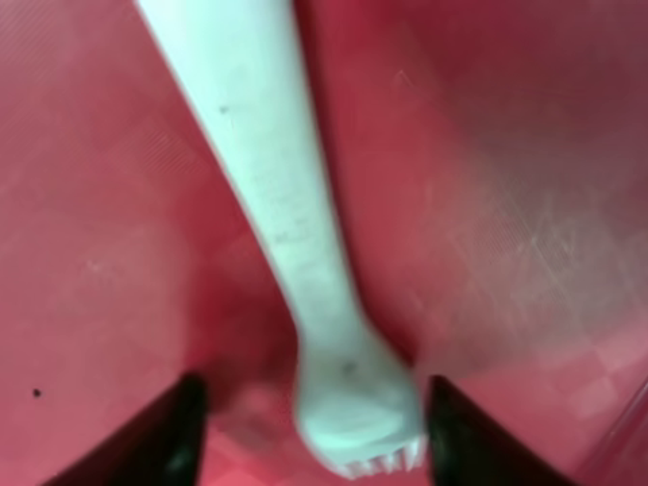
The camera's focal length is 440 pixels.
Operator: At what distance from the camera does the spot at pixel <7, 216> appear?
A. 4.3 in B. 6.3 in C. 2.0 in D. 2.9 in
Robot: D.
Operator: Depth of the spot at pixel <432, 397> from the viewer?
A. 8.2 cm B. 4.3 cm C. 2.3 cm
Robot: A.
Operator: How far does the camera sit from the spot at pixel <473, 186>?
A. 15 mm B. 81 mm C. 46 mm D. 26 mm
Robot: B.
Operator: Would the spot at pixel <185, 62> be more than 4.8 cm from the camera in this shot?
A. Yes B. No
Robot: A.
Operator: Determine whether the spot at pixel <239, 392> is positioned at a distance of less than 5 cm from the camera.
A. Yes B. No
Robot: B.
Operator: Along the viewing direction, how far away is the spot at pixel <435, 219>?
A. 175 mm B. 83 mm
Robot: B.
